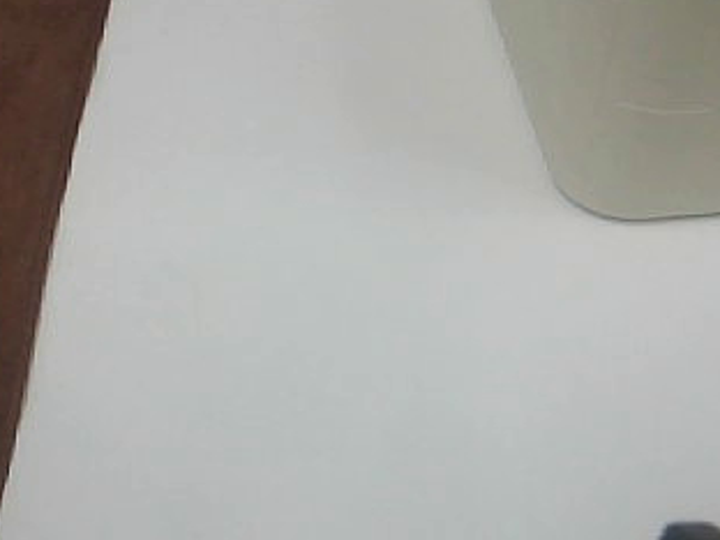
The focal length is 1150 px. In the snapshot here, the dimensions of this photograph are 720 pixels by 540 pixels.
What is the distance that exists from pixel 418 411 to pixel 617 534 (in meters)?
0.067

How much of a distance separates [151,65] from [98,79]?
0.88 inches

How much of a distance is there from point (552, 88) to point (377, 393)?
0.134m

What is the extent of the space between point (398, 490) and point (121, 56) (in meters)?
0.222

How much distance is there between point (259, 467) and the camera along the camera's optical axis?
337 mm

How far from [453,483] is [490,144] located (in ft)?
0.505

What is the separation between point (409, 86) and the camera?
0.465 m

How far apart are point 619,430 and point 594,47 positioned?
0.119m

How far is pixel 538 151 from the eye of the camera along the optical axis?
0.446m

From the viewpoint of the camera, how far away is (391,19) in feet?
1.622

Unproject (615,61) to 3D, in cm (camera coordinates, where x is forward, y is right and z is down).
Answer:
(36.5, 7.7, -6.3)

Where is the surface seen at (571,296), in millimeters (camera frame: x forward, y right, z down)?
(396, 70, 9)

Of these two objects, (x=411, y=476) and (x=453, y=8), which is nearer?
(x=411, y=476)

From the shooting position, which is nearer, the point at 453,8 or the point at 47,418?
the point at 47,418

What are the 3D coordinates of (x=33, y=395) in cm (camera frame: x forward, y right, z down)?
(34.7, -10.0, 3.9)

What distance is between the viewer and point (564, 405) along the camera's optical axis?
1.194ft

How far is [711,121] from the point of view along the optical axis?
37.9 centimetres

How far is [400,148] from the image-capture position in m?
0.439

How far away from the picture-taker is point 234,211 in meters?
0.408

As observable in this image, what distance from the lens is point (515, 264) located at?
403 mm
